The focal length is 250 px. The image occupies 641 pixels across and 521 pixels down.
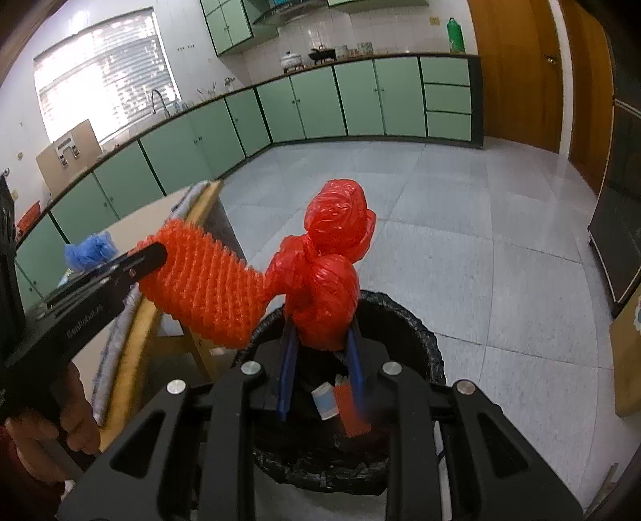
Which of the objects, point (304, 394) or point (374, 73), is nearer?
point (304, 394)

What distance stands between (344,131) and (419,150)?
0.734m

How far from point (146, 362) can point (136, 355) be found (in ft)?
0.046

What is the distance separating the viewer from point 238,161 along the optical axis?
2.139 m

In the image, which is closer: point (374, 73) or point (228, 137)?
point (374, 73)

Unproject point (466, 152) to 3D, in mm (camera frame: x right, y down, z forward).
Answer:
(1067, -807, 1453)

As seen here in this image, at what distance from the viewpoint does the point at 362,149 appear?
5.920 feet

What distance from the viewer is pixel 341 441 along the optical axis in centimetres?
41.5

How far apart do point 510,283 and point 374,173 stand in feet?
3.396

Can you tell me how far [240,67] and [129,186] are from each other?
6.972ft

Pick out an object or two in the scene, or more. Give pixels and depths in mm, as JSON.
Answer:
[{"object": "crumpled red plastic bag", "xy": [332, 256], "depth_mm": 113}, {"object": "trash bin", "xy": [412, 333], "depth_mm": 351}]

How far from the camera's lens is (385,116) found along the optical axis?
169.3 centimetres

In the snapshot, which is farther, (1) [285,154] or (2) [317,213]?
(1) [285,154]

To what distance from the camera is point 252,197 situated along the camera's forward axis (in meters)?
1.570

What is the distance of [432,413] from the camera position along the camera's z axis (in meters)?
0.062

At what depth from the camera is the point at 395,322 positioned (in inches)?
15.22

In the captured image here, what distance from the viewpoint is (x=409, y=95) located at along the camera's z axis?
146.6 cm

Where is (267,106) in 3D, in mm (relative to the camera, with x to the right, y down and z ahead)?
(-566, -1607, 2122)
